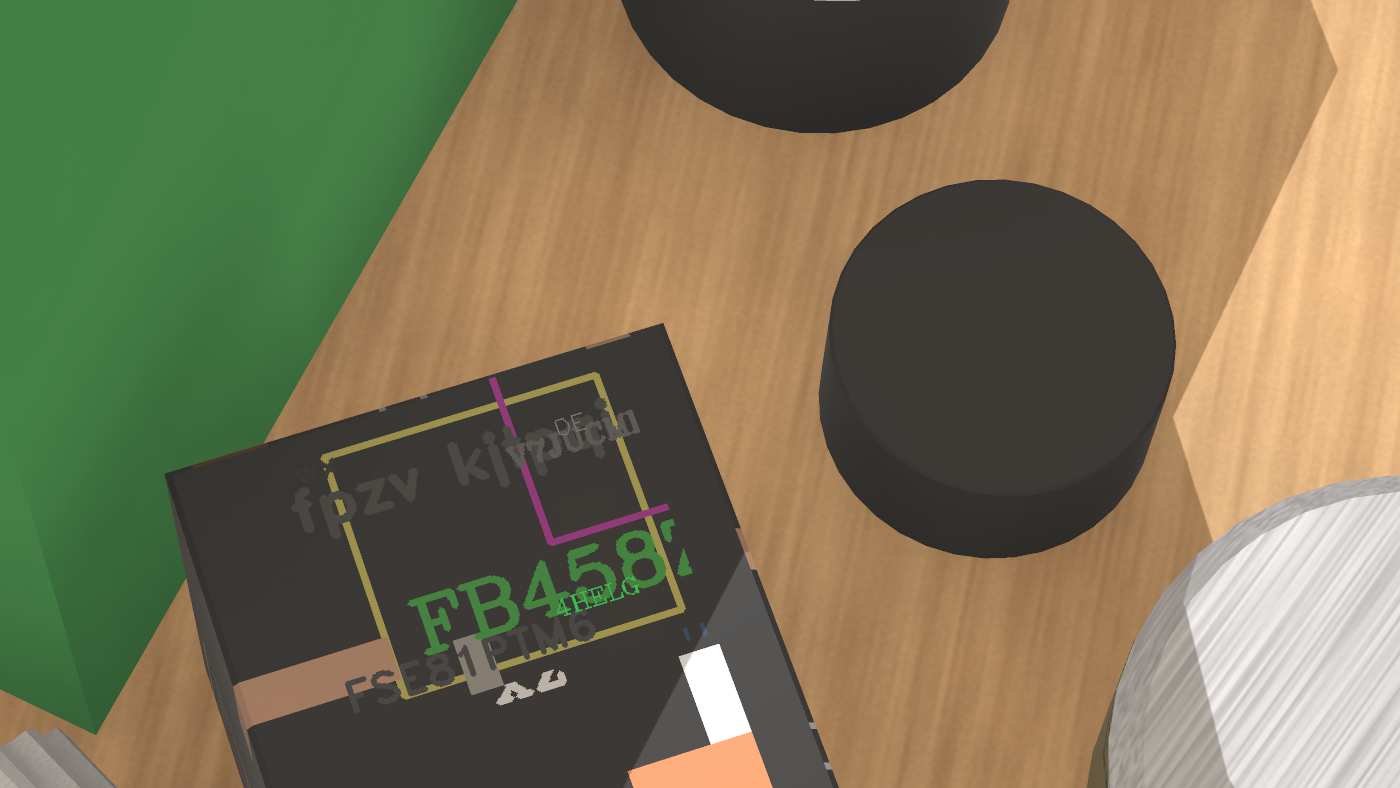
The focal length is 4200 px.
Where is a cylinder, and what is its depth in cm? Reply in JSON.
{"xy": [995, 368], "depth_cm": 57.6}
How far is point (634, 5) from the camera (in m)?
0.616
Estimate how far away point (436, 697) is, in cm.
50.4
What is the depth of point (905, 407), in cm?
57.3
